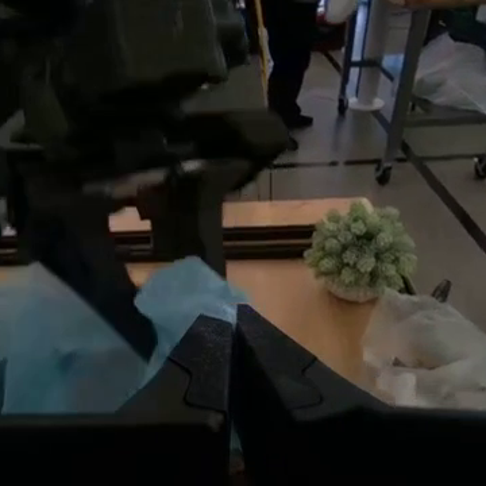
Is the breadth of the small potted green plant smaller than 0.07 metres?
no
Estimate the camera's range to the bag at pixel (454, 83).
The depth is 2.36 metres.
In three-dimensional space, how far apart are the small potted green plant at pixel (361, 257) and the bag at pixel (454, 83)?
Looks like 2.36 metres.
